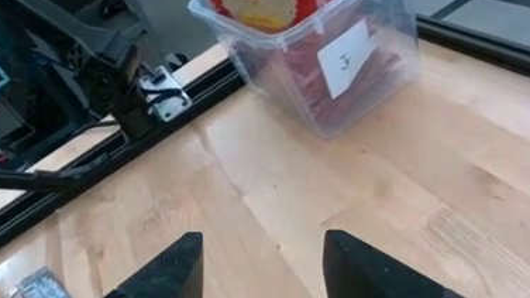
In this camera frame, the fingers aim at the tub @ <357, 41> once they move up.
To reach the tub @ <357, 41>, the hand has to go right.
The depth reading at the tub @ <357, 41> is 18 inches.
